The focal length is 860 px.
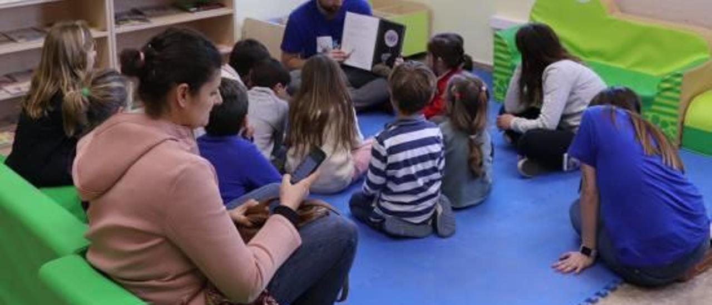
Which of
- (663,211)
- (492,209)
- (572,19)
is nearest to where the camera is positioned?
(663,211)

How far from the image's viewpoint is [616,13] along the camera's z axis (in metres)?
4.93

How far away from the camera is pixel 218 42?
18.4 feet

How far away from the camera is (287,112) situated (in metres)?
3.94

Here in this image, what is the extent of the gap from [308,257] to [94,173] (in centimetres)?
65

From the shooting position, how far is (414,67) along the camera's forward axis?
3457 mm

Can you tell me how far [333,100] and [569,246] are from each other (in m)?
1.17

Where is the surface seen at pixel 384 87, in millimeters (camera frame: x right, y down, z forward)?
(162, -370, 4844)

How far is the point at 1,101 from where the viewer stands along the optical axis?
15.5ft

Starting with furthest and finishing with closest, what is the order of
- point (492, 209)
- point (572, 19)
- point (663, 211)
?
point (572, 19) > point (492, 209) > point (663, 211)

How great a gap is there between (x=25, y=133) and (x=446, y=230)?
5.41 ft

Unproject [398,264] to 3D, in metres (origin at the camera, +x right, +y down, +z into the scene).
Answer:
(0.16, 0.42, 3.23)

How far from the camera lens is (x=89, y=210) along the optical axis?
1.91 m

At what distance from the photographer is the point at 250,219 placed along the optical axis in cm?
217

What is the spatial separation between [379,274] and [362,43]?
2016mm

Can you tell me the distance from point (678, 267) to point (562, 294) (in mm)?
407

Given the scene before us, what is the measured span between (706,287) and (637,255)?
33 centimetres

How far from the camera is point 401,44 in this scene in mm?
4871

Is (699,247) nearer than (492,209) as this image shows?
Yes

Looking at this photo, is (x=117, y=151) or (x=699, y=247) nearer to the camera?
(x=117, y=151)

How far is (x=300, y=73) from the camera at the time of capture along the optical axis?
4.32 metres

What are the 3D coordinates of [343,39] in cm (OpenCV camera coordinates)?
(-7, -65, 493)

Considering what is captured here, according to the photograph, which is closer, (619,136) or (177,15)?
(619,136)
